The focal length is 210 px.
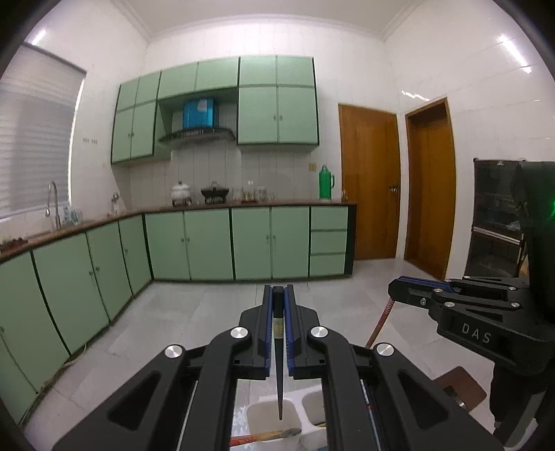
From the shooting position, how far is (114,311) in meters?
1.245

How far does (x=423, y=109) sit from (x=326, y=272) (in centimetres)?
229.8

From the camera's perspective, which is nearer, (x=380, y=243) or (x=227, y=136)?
(x=227, y=136)

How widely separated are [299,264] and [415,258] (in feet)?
5.760

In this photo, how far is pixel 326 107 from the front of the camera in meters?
2.222

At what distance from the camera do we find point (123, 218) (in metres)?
1.511

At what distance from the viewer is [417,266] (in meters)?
2.298

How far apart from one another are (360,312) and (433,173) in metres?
1.926

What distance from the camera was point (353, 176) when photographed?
243.0 cm

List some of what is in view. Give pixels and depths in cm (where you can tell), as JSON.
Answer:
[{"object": "brown stool", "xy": [461, 385]}, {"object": "white utensil holder", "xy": [273, 416], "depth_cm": 21.4}, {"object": "black chopstick", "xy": [278, 353]}, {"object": "red-handled chopstick", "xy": [263, 435]}]

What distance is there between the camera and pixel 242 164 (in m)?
2.336

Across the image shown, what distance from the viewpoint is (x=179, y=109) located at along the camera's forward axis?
205.1cm

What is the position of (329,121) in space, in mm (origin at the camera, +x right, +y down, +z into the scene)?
(629, -1390, 2263)

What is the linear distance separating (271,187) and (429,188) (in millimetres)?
2000

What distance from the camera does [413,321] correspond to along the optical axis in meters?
1.260

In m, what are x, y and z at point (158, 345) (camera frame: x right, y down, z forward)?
(-0.774, 0.711, 1.089)

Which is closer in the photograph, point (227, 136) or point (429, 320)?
point (429, 320)
